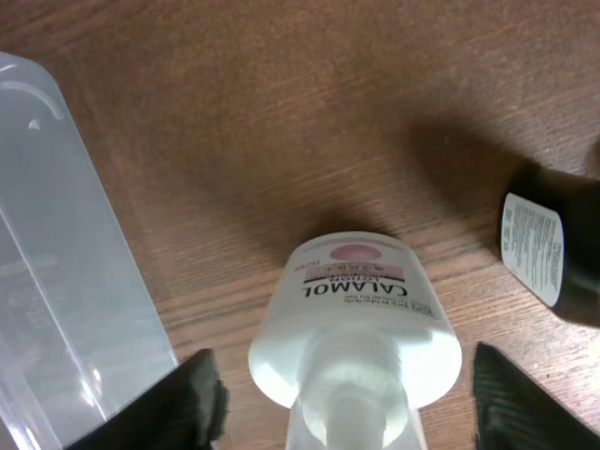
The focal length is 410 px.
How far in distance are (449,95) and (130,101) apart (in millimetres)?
151

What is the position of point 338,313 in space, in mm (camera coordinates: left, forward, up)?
(-12, 120, -26)

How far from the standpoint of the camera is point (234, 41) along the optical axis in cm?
18.8

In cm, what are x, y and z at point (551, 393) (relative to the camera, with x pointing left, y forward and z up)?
(-13.7, 20.9, -9.1)

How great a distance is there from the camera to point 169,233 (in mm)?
215

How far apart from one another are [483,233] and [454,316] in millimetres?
47

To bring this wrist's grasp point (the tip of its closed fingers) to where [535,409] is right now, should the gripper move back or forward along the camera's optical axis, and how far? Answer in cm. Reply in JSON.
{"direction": "back", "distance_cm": 3.2}

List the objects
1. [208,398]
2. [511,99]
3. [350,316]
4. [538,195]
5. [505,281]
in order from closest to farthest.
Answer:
[208,398] < [350,316] < [538,195] < [511,99] < [505,281]

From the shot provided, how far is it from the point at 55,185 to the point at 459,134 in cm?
17.9

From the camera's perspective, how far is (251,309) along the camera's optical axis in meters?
0.219

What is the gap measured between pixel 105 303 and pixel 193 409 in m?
0.123

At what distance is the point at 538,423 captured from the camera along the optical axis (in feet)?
0.202

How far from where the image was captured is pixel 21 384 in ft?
0.425

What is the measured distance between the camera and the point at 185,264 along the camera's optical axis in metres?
0.218

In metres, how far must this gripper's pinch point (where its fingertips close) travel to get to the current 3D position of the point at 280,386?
0.038

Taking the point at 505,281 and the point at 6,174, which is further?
the point at 505,281

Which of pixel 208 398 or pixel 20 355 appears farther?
pixel 20 355

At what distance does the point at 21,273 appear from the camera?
146 millimetres

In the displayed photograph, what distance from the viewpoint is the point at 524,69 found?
0.173 meters

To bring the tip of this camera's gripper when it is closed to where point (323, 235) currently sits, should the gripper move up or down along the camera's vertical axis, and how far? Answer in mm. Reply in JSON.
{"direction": "up", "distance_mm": 29}

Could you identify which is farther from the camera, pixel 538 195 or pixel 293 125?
pixel 293 125

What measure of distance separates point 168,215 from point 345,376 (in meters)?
0.146

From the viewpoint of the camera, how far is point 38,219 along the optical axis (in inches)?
6.39

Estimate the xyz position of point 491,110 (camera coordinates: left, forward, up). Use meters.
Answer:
(-0.088, 0.179, 0.053)

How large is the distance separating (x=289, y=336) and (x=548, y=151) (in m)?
0.148

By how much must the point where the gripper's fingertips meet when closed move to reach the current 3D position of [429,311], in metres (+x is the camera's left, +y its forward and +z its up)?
(-0.034, 0.030, 0.007)

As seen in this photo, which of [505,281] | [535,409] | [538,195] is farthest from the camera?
[505,281]
